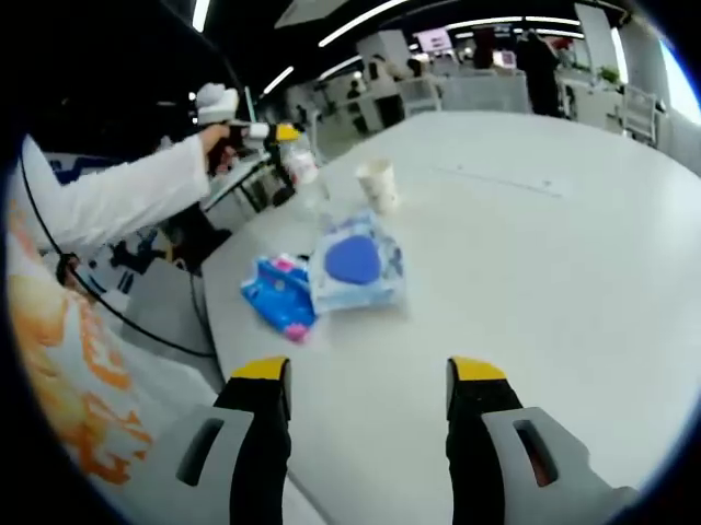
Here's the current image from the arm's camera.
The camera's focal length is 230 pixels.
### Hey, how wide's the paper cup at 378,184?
5.3 centimeters.

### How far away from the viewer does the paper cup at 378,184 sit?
37.8 centimeters.

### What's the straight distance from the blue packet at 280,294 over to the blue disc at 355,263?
11.2 centimeters.

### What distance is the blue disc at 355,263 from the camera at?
31.7 centimeters.

